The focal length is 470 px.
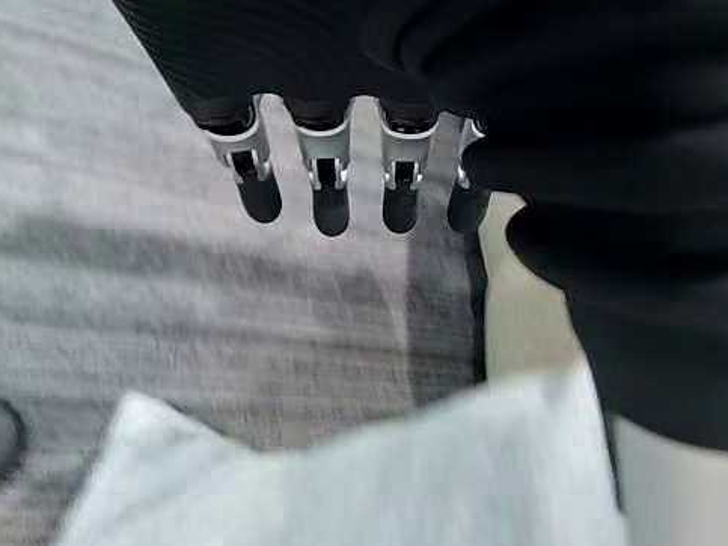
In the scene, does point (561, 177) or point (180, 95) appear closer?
point (561, 177)

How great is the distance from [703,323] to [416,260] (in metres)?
0.55

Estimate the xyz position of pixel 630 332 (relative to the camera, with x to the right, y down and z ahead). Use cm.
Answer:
(3.9, 0.9, 6.7)

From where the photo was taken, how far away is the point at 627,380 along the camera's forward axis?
0.234 feet

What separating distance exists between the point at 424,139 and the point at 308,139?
0.04 meters

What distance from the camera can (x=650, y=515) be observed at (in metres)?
0.08

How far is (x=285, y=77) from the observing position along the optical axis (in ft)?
0.31

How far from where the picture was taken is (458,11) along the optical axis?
0.193 feet

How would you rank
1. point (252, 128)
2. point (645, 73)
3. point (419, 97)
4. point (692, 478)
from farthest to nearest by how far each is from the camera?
point (252, 128) → point (419, 97) → point (692, 478) → point (645, 73)

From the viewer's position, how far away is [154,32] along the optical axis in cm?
8.6

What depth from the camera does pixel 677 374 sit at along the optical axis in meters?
0.06

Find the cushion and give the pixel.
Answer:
(351, 534)

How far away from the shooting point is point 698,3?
4.4cm

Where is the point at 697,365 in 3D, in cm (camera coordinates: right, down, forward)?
(4.6, 1.3, 6.2)

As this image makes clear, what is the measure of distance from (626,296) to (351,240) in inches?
20.06

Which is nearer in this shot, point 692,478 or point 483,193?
point 692,478

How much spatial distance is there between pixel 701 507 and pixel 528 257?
5.0 cm

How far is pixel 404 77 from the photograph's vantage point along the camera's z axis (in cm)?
9.3
